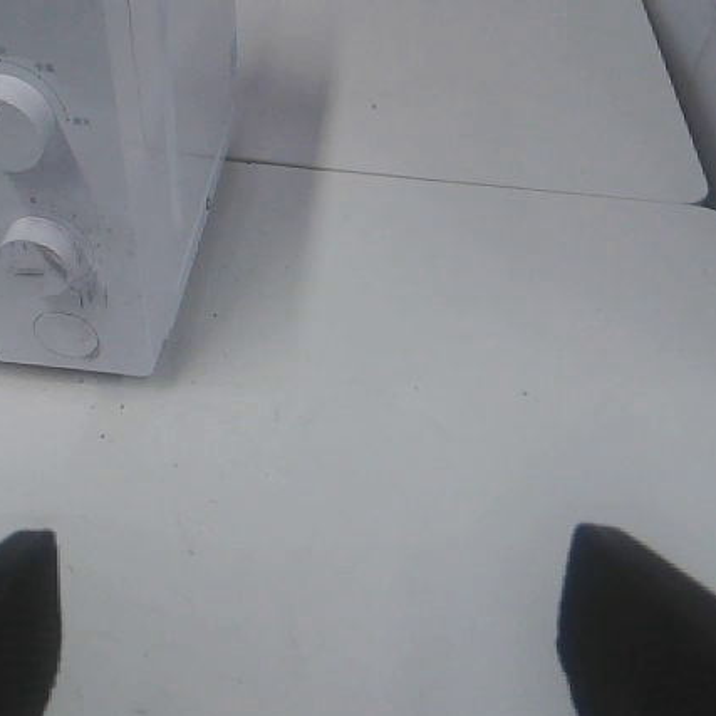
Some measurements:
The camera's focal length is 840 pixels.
The round button at column 64, row 334 sits on which side of the fingers, left or right? Answer: left
